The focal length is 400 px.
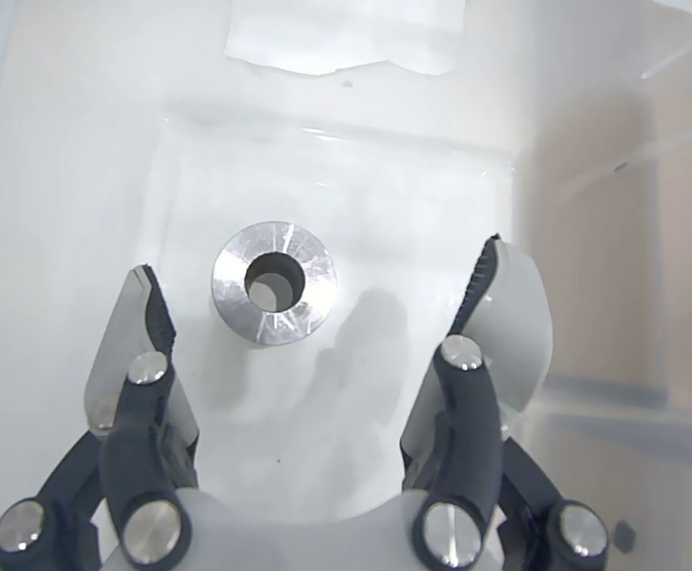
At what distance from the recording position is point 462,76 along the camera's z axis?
0.463 feet

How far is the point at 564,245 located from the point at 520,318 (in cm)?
9.2

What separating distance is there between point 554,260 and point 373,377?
0.302 ft

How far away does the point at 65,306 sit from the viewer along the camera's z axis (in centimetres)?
12.2

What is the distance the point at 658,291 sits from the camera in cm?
12.6

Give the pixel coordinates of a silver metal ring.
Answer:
(273, 290)

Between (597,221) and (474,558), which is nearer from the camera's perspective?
(474,558)

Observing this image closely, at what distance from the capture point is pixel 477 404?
0.081m

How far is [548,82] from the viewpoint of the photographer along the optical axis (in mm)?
142

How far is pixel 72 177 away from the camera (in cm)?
11.6

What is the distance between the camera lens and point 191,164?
0.542 ft

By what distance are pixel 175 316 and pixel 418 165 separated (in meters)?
0.128

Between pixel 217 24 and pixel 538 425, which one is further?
pixel 538 425

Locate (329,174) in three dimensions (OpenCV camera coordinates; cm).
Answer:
(-0.9, -5.0, 17.8)

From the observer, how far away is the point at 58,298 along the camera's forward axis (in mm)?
117

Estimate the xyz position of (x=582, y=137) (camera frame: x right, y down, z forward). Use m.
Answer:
(0.095, -0.060, 0.159)

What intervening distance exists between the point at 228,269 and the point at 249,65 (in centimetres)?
8.0

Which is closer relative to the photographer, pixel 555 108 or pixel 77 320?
pixel 77 320
